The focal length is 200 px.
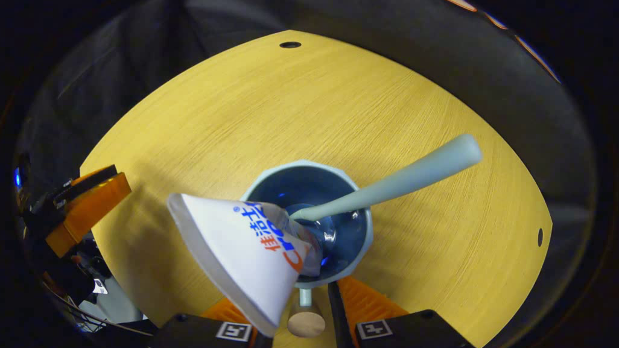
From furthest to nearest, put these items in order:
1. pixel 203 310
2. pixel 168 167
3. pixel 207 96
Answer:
pixel 207 96 → pixel 168 167 → pixel 203 310

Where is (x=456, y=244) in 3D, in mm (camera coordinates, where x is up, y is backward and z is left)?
(-94, -177, -188)

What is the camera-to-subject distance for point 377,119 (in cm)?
25.3

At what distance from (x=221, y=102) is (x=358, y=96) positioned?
21.2 centimetres

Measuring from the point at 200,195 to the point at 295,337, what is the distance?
0.711ft

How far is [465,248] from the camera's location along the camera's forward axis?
0.173 metres

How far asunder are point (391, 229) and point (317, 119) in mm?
180

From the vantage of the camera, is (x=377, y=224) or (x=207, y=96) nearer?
(x=377, y=224)

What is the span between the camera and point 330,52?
0.338 m

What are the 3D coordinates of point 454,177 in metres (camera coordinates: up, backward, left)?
(0.001, -0.217, -0.204)

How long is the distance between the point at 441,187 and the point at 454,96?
0.907 feet

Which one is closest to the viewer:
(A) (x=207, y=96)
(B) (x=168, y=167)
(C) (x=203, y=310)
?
(C) (x=203, y=310)

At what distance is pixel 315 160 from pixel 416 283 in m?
0.202

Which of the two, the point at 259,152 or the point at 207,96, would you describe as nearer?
the point at 259,152

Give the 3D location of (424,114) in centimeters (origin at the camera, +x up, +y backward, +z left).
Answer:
(11.6, -26.5, -18.8)

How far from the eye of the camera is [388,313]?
0.063 metres

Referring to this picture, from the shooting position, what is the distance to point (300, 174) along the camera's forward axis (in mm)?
120

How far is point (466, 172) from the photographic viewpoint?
221mm

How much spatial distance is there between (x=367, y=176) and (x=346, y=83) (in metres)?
0.189

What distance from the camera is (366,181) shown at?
21.2 cm

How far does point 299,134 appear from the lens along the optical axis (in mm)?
240

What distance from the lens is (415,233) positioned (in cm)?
18.5

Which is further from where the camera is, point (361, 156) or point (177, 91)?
point (177, 91)
